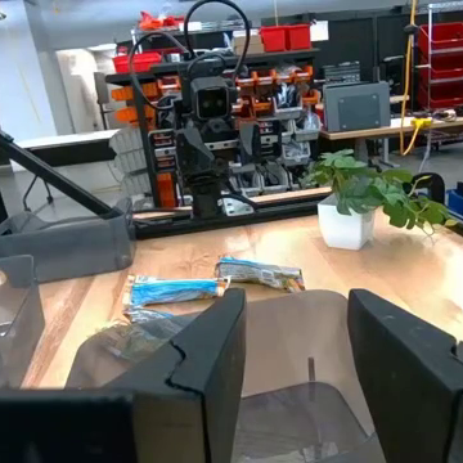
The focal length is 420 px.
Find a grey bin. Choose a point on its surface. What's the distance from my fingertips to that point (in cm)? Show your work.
Where the fingertips would meet: at (297, 304), depth ~ 10.9 cm
Grey bin: at (80, 246), depth ~ 58.8 cm
Ahead = object depth - fingertip depth = 58.8 - 10.9 = 47.9 cm
Right of the fingertips ~ -26.1 cm
Down from the fingertips ~ 0.0 cm
Total distance = sqrt(ahead**2 + right**2 + down**2) = sqrt(47.9**2 + (-26.1)**2 + 0.0**2) = 54.5 cm
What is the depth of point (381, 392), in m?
0.084
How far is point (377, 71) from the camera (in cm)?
441.6
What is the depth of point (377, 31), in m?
4.388
